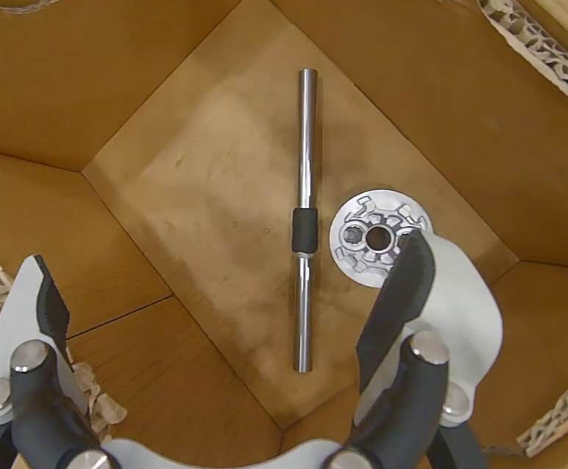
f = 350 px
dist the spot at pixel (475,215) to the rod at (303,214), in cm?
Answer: From the spot at pixel (475,215) to the rod at (303,214) it is 12.4cm.
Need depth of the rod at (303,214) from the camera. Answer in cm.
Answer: The rod at (303,214) is at a depth of 26.2cm.
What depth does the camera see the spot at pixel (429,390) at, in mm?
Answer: In this image, the depth of the spot at pixel (429,390) is roughly 72mm.
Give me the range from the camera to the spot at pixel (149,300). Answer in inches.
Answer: In this image, the depth of the spot at pixel (149,300) is roughly 10.2in.
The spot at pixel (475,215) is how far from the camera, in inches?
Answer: From the viewpoint of this photo, the spot at pixel (475,215) is 10.6in away.
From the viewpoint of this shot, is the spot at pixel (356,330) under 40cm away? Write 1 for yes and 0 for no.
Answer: 1
